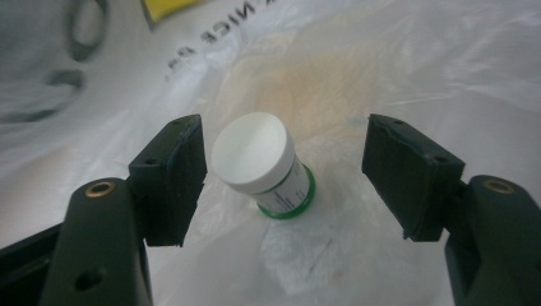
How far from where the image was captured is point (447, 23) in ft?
0.616

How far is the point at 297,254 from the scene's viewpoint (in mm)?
150

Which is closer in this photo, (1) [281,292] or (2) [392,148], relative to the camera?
(2) [392,148]

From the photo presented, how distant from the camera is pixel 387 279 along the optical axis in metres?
0.128

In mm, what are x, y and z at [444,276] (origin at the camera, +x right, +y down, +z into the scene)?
(76, 54, 121)

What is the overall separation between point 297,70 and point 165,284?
17.7 centimetres

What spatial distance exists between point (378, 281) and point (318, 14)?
20.4cm

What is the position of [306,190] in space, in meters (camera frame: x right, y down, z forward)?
(0.020, 0.021, 0.157)

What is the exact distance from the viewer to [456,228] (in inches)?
2.88

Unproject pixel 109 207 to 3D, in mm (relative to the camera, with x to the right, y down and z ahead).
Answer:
(-40, 13, 69)

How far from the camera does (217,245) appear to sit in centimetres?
17.2

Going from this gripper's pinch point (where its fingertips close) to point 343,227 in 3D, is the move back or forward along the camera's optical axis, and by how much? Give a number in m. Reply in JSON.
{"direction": "forward", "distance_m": 0.040}

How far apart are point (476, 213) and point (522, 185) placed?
0.088 metres

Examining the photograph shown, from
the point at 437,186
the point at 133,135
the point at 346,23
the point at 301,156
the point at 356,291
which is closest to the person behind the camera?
the point at 437,186

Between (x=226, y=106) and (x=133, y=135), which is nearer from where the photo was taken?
(x=226, y=106)

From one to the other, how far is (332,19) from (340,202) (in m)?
0.157

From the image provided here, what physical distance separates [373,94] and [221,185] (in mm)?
119

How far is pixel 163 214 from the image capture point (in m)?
0.080

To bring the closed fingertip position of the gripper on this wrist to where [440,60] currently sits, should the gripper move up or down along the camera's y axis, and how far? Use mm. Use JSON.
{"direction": "up", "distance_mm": 55}

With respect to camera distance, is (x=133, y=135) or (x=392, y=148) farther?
(x=133, y=135)

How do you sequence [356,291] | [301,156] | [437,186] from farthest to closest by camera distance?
1. [301,156]
2. [356,291]
3. [437,186]

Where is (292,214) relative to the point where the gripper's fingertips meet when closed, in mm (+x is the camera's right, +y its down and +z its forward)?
(8, 40, 53)

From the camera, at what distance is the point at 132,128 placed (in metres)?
0.270

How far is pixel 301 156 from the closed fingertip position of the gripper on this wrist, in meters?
0.074

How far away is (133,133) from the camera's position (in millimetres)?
265

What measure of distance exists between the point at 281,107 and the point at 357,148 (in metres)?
0.066

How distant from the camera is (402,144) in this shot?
3.52 inches
